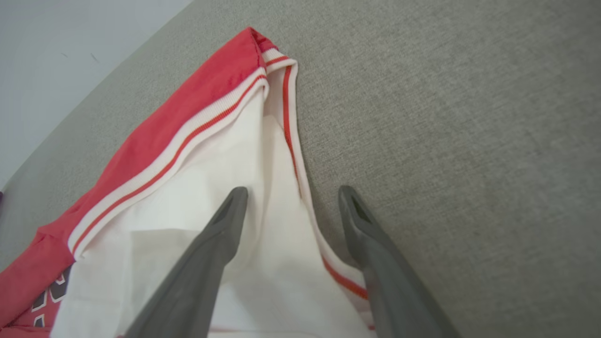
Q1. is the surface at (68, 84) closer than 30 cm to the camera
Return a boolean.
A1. False

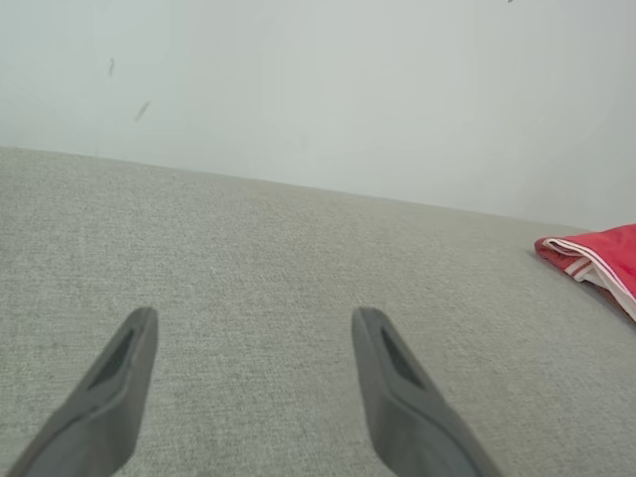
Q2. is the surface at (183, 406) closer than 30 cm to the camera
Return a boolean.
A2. True

